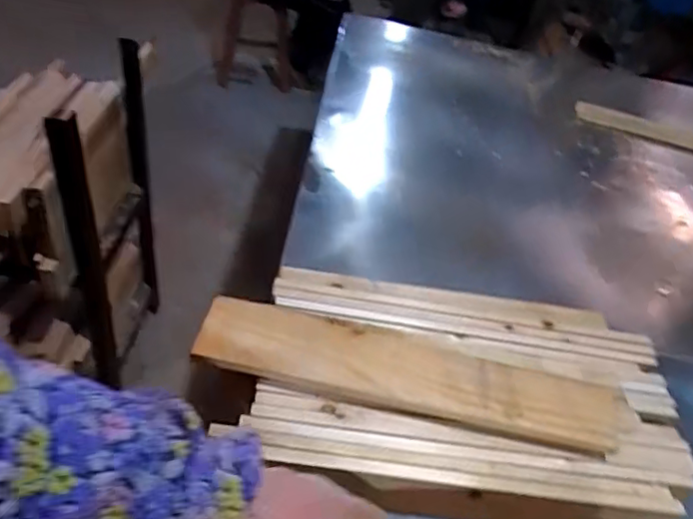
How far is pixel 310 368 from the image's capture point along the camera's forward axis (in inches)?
24.06

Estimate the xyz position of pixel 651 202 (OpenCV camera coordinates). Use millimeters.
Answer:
(899, -169, 1686)

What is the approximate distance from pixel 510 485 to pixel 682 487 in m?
0.189

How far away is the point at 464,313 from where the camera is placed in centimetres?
73.8

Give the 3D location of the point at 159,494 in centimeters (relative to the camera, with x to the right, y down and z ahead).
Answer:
(-13.2, 16.6, 40.3)

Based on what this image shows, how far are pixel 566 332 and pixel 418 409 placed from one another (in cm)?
25.2

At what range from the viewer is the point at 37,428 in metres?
0.344

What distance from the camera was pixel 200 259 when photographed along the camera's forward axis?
1.718 metres

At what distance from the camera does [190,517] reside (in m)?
0.406

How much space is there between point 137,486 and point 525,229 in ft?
5.361

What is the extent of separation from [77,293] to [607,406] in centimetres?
95.3

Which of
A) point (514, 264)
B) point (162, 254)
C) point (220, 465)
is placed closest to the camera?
point (220, 465)

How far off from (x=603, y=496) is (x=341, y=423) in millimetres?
279

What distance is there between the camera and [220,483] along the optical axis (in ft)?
1.377

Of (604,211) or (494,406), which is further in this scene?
(604,211)

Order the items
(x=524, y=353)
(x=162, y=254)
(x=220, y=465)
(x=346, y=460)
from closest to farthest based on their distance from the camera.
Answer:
(x=220, y=465) → (x=346, y=460) → (x=524, y=353) → (x=162, y=254)

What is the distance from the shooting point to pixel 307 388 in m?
0.607

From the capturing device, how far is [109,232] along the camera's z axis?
119.7 centimetres

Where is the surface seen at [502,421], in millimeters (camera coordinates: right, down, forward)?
(165, 171, 603)

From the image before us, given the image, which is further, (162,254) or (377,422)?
(162,254)

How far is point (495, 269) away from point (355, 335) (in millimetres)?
1407

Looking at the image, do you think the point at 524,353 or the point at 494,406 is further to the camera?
the point at 524,353

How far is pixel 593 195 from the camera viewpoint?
5.691ft
